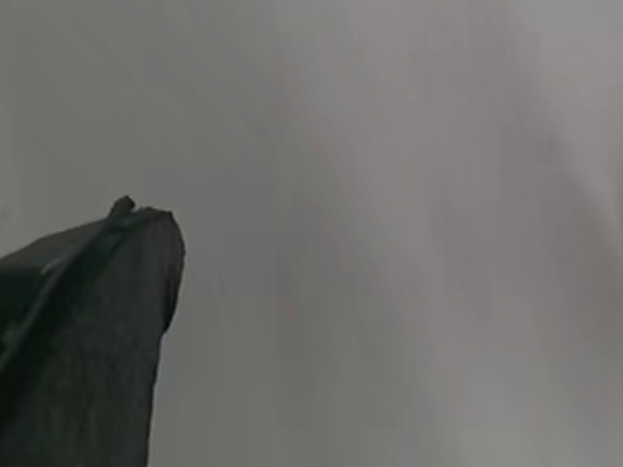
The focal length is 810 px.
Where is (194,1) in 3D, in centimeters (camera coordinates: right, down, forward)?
(-1.9, -3.8, 13.2)

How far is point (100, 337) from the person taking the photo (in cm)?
7.9

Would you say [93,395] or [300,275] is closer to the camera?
[93,395]

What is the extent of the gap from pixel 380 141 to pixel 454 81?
0.052 feet

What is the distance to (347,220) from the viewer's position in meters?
0.13

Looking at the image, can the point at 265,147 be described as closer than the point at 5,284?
No

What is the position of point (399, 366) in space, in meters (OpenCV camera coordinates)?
(0.014, 0.022, 0.135)

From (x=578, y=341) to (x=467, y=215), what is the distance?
2.8cm

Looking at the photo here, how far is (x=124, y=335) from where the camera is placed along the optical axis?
8.5cm

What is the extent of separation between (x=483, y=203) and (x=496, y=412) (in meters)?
0.03

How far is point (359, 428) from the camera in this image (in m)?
0.14

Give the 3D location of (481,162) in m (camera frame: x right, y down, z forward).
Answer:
(0.028, -0.012, 0.132)

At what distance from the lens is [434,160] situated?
133 mm

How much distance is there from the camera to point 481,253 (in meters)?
0.13

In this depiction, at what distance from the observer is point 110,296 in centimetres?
8.1

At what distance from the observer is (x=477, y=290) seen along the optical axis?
0.13 m

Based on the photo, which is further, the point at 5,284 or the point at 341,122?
the point at 341,122

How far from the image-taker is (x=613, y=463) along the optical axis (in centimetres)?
13.2

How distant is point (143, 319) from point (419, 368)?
0.190 ft

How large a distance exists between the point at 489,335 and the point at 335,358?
0.084 ft

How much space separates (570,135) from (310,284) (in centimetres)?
5.0
